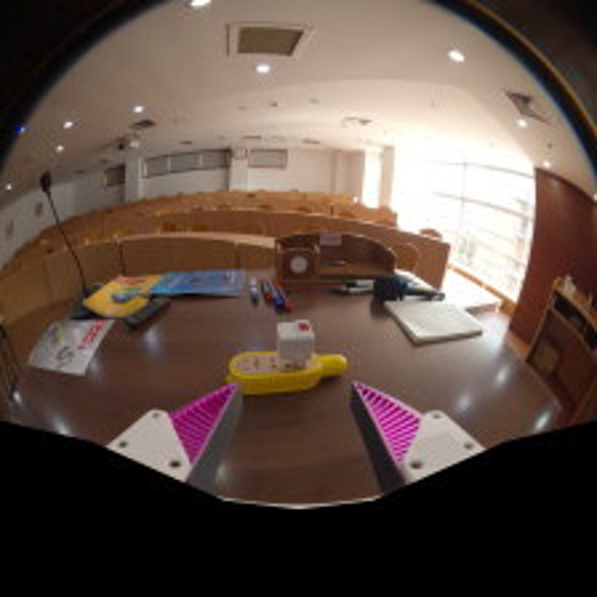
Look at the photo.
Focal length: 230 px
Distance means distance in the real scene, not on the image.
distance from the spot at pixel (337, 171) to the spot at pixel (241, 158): 2.96 meters.
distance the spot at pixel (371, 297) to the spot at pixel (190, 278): 0.57 meters.
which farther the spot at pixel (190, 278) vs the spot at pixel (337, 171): The spot at pixel (337, 171).
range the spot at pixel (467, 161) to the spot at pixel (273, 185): 5.39 meters.
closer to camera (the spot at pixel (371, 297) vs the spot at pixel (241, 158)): The spot at pixel (371, 297).
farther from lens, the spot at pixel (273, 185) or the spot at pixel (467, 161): The spot at pixel (273, 185).
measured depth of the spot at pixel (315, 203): 3.82 meters.
